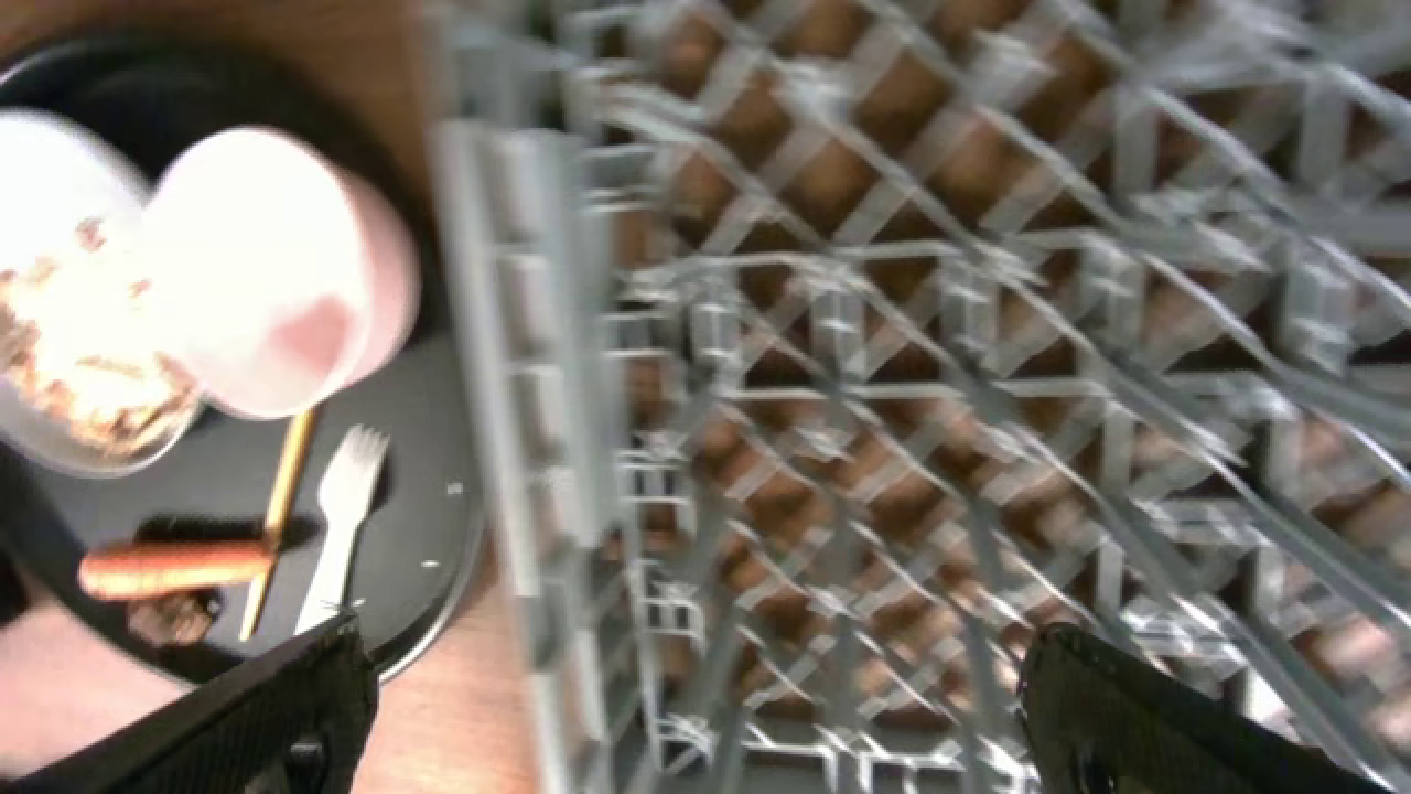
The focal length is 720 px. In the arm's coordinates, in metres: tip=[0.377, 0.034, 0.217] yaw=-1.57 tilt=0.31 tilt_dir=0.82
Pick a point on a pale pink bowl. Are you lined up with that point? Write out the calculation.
Pale pink bowl: pixel (276, 241)
Going straight down, the gripper lands at: (817, 372)
Gap right in the picture ≈ -0.262 m
Gap up in the picture ≈ 0.052 m
Picture right, in the arm's axes = (cos(yaw), sin(yaw)) = (cos(-1.57), sin(-1.57)) = (0.001, -1.000)
Picture up, in the arm's axes = (-sin(yaw), cos(yaw)) = (1.000, 0.001)
Move = gap right × picture right + gap up × picture up = -0.262 × (0.001, -1.000) + 0.052 × (1.000, 0.001) = (0.052, 0.262) m
New position = tip + move = (0.377, 0.034) + (0.052, 0.262) = (0.429, 0.296) m
Distance to move = √(0.052² + 0.262²) = 0.267 m
Lined up (within 0.02 m)? 0.267 ≥ 0.02, so no
